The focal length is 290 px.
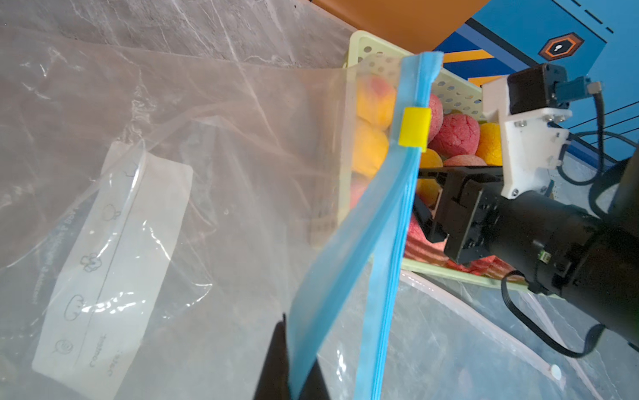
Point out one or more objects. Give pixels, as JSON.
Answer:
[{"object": "little yellow slider", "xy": [414, 132]}, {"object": "clear zip-top bag", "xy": [112, 142]}]

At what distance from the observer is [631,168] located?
17.8 centimetres

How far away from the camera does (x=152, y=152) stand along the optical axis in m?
0.25

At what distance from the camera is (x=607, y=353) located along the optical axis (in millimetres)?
493

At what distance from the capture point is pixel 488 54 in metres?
0.45

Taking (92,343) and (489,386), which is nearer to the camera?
(92,343)

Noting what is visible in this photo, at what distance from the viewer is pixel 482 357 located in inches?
14.78

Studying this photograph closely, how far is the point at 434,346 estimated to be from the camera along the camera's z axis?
1.141 ft

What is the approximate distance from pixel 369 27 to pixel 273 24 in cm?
17.0

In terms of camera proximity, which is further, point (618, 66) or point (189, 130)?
point (618, 66)

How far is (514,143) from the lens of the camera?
0.782ft

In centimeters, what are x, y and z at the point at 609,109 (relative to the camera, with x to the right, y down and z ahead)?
(48.1, -14.5, 52.0)

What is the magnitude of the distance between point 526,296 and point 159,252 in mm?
465

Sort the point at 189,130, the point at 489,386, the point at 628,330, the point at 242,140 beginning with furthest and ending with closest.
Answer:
the point at 489,386
the point at 242,140
the point at 189,130
the point at 628,330

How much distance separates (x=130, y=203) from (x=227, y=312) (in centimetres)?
12.0

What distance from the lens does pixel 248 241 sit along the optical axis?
0.27 metres

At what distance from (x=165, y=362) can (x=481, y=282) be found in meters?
0.34

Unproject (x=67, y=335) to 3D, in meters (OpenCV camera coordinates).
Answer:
(-0.181, 0.090, 0.201)
